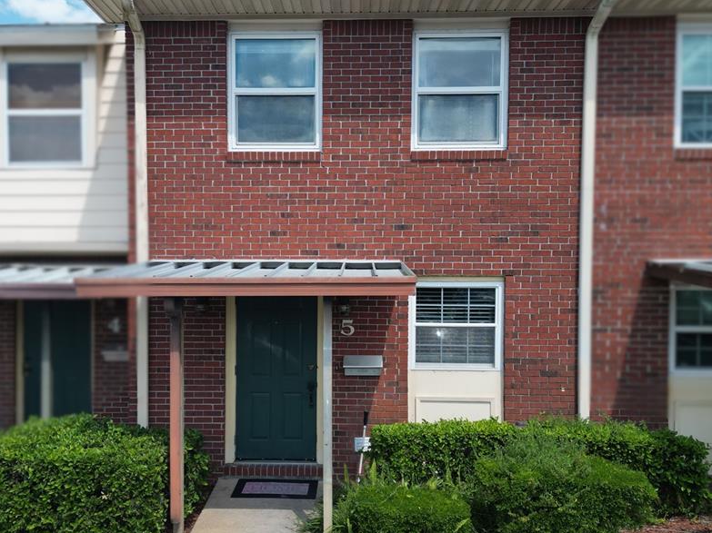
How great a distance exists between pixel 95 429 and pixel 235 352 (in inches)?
67.1

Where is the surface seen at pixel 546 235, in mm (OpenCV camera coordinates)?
(2157, -347, 6676)

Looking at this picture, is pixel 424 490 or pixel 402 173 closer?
pixel 424 490

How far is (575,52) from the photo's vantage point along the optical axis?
6.66 meters

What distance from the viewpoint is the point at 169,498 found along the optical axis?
5371 mm

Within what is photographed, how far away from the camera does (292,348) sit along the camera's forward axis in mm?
6825

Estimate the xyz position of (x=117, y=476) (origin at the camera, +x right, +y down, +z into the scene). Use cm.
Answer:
(-215, 190, 507)

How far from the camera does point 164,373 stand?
21.6 feet

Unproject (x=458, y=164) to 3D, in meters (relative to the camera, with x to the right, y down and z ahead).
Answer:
(1.17, -1.16, 6.68)

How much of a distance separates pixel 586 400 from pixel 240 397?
13.1ft

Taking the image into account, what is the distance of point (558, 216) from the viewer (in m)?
6.68

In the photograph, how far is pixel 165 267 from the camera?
5.97 metres

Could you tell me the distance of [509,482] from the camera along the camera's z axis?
5.11m

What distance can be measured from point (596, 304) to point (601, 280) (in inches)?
11.4

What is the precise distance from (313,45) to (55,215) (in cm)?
385

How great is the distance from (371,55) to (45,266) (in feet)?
16.1

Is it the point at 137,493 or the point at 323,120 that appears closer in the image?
the point at 137,493

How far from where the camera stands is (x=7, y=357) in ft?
25.3

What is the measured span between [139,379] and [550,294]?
4812 millimetres

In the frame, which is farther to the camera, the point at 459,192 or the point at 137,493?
the point at 459,192

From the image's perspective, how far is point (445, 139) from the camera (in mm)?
6776
